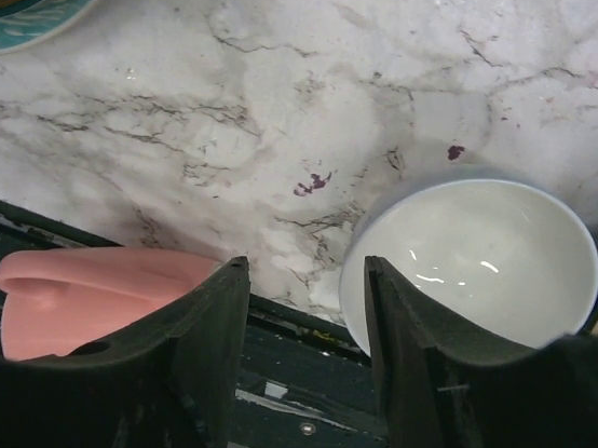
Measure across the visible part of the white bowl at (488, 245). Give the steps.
Actual span ≈ 11.1 cm
Edges: (344, 264), (596, 253)
Apparent span = √((596 - 344)² + (264 - 253)²) = 252 px
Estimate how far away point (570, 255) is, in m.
0.20
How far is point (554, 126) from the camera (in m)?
0.23
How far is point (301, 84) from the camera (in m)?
0.23
